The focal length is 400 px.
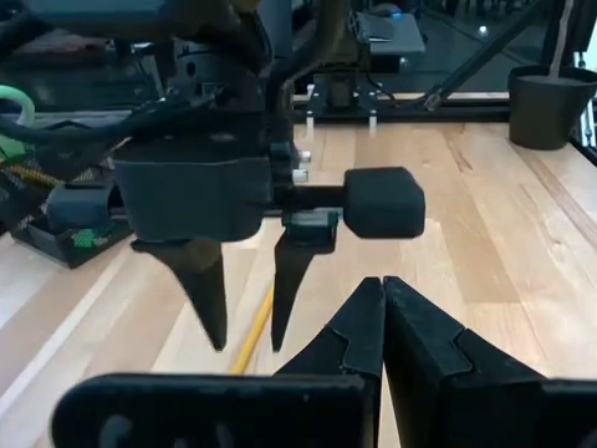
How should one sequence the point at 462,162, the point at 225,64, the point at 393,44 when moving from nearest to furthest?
the point at 225,64 < the point at 462,162 < the point at 393,44

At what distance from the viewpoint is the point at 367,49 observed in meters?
0.65

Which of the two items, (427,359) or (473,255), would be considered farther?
(473,255)

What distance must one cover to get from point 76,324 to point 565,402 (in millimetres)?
376

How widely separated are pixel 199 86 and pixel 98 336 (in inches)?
9.54

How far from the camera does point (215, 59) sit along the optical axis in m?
0.17

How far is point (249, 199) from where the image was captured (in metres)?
0.14

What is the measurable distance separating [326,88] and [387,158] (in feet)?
0.84

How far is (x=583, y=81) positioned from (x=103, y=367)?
0.68m

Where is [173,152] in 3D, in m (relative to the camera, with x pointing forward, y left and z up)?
(0.149, 0.044, 0.026)

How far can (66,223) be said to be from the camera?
0.674 ft

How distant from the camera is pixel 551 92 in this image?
0.50 meters

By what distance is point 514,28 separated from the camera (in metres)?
0.58

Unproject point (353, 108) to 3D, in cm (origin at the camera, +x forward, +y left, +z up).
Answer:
(68.4, -9.6, 19.7)

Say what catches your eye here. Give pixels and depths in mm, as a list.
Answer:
- shaft (253, 330): 317 mm

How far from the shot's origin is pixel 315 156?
58.9 centimetres

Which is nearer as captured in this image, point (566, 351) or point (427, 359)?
point (427, 359)

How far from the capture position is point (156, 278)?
385 mm
